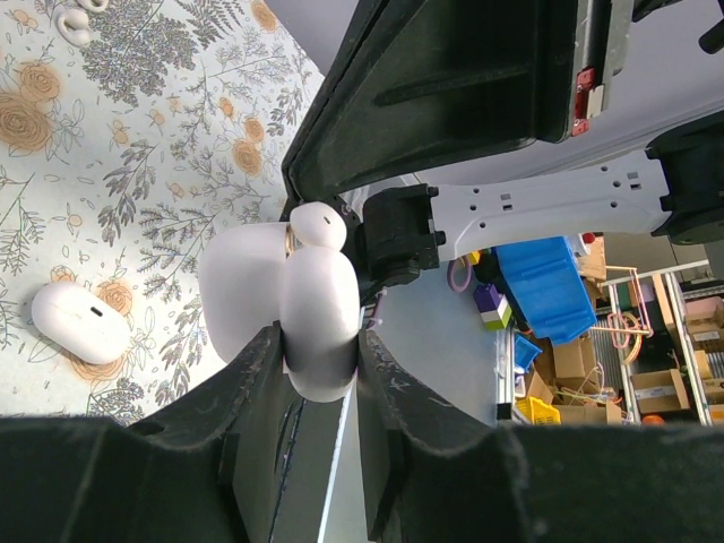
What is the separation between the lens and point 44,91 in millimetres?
345

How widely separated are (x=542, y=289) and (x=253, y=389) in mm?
872

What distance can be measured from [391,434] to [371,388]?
0.03 meters

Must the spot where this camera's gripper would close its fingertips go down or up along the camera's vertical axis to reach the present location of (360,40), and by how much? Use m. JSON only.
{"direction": "up", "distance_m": 0.088}

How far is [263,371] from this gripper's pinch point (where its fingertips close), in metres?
0.04

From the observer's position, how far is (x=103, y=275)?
13.64 inches

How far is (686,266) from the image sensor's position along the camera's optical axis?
389.2cm

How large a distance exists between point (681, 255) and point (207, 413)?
4.54 metres

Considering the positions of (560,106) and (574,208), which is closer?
(560,106)

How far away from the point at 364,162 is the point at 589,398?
11.772ft

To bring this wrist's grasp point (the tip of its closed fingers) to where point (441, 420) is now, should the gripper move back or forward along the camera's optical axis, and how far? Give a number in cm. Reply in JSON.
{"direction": "back", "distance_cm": 6.8}

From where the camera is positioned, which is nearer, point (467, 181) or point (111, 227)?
point (111, 227)

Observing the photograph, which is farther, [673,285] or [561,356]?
[673,285]

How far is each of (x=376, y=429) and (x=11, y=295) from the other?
0.31 m

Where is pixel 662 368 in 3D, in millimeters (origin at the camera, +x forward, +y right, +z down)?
(3678, 2175, 705)

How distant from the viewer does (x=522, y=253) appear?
87.2 cm

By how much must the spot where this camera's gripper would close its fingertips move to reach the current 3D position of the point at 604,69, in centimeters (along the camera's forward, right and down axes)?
(0.2, 8.6, -8.0)

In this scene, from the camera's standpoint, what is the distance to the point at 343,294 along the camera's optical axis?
131 mm

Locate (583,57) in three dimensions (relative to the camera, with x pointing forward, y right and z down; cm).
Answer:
(14.7, 6.4, -6.3)

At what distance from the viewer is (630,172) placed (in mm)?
434

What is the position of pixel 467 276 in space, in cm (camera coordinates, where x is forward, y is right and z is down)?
(88.9, 18.7, 0.9)

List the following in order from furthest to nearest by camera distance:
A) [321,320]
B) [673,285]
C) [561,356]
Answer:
[673,285], [561,356], [321,320]

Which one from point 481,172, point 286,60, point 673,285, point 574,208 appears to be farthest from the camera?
point 673,285

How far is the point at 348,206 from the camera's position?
61.1 cm

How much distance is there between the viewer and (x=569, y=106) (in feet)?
0.49

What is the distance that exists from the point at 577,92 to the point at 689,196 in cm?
33.7

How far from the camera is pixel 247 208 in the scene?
0.49 meters
